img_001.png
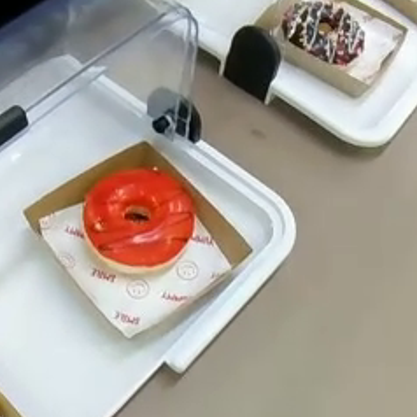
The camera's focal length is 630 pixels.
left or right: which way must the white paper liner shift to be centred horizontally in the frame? Right.
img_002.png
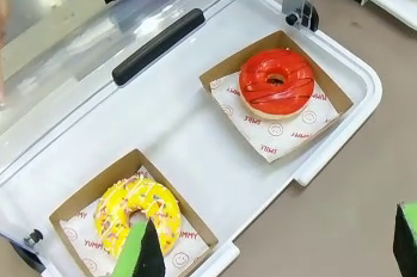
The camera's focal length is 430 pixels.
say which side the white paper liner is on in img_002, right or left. Right.
